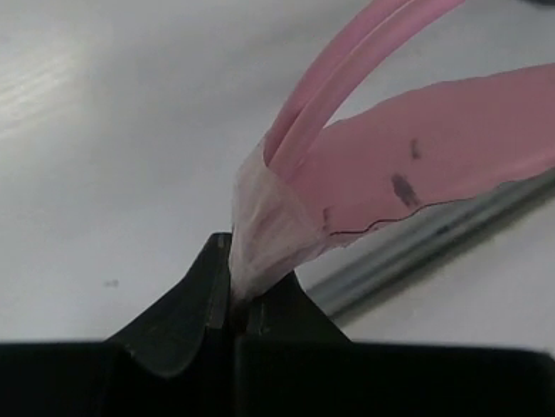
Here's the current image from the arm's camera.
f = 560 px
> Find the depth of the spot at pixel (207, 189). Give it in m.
I'd estimate 0.411 m.
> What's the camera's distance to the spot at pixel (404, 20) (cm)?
Looks like 10.3 cm.
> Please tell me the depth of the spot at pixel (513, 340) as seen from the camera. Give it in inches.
It's roughly 20.8 in from the lens.
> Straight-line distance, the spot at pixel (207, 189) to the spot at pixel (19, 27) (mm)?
It's about 164 mm.
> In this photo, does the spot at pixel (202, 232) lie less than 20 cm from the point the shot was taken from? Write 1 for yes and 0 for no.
0
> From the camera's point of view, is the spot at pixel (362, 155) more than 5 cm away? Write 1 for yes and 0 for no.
1
